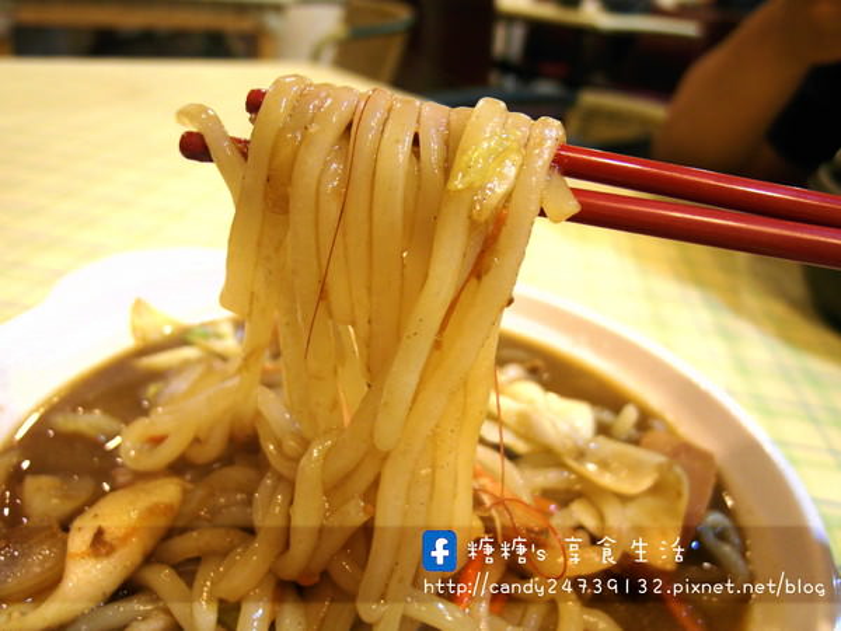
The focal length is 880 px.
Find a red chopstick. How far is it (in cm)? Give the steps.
Location: (712, 227)
Edges: (580, 205), (838, 250)
Size in pixels = sqrt((838 - 580)^2 + (250 - 205)^2) = 262 px
Real size: about 5.8 cm
Depth = focal length * real size / size in pixels = 880 * 5.8 / 262 = 19.5 cm
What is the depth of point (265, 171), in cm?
19.8
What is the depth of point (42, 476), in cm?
23.5
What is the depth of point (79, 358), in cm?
27.5
